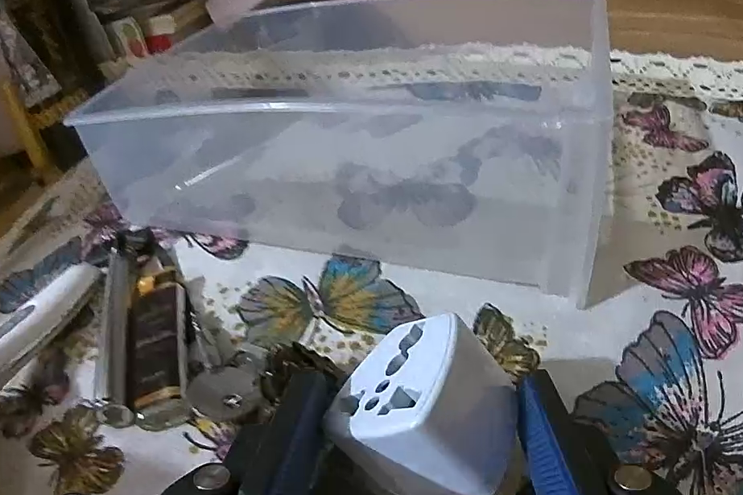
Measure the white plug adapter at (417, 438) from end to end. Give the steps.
Physical size ≈ 3.9 cm
Edge pixels: (376, 481), (493, 359)
Apparent size = √((493 - 376)² + (481 - 359)²) = 169 px
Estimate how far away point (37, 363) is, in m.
0.184
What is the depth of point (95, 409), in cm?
16.3
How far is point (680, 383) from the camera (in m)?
0.145
